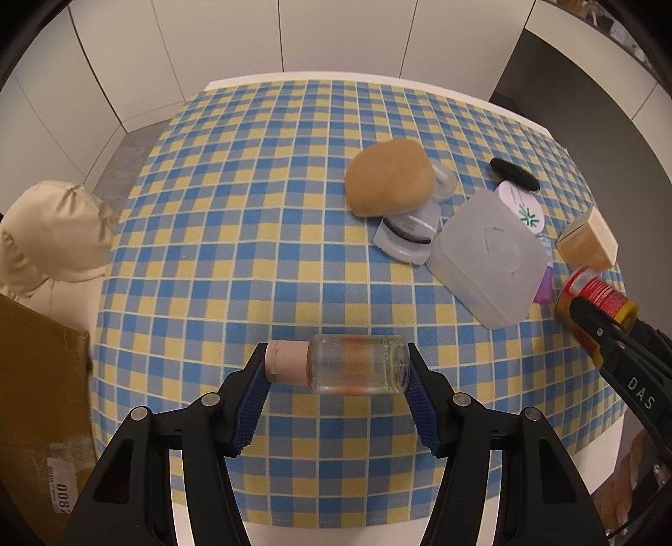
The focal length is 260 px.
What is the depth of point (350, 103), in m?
0.23
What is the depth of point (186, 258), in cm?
16.0
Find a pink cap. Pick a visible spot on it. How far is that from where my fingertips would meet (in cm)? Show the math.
Where the fingertips would meet: pixel (334, 352), depth: about 13.1 cm
Pink cap: pixel (285, 363), depth: about 9.9 cm
Ahead = object depth - fingertip depth = 9.9 - 13.1 = -3.2 cm
Right of the fingertips: about -1.9 cm
Down from the fingertips: about -0.3 cm
Distance = sqrt(ahead^2 + right^2 + down^2) = sqrt((-3.2)^2 + (-1.9)^2 + (-0.3)^2) = 3.7 cm
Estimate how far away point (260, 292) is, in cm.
15.5
